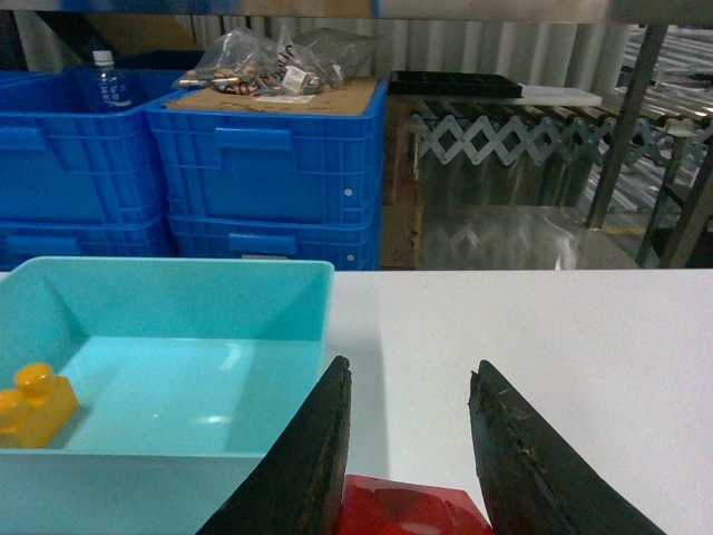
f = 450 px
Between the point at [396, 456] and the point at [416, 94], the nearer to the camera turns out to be the point at [396, 456].
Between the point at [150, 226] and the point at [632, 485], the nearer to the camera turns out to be the point at [632, 485].
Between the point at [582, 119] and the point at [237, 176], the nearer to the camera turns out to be the point at [237, 176].
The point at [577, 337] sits 53.8 centimetres from the camera.
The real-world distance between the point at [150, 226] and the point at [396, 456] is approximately 50.2 centimetres.
